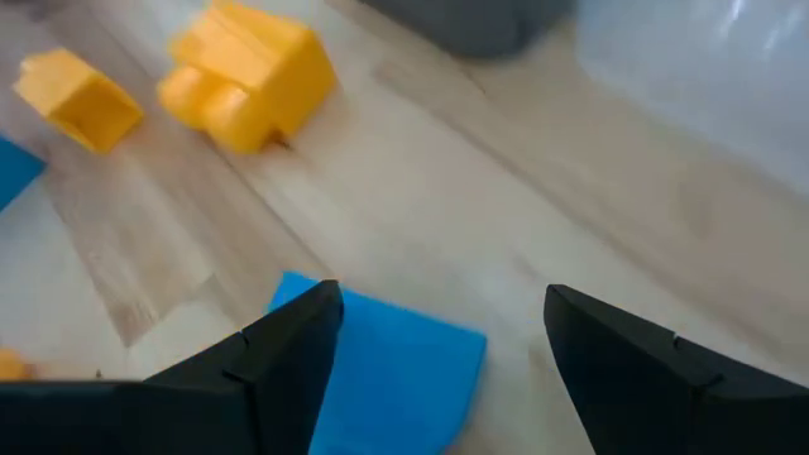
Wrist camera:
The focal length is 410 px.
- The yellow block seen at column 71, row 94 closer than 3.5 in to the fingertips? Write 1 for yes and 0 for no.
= 0
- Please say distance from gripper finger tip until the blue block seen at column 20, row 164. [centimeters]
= 23.2
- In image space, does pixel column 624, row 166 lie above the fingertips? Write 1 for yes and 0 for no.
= 1
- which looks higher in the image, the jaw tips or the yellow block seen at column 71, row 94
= the yellow block seen at column 71, row 94
